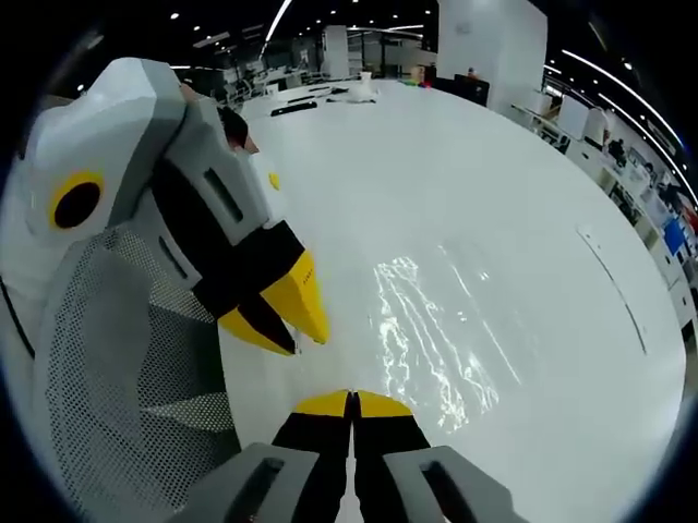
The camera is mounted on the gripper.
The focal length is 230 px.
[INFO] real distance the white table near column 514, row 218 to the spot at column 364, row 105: 24.9 inches
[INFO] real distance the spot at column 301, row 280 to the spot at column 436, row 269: 6.5 inches
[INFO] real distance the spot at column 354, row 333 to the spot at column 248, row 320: 3.9 inches
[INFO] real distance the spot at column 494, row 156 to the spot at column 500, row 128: 14.9 inches
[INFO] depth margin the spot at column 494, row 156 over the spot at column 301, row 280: 11.5 inches
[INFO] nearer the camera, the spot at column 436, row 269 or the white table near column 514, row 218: the spot at column 436, row 269
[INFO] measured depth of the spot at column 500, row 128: 22.3 inches
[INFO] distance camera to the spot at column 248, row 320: 4.7 inches
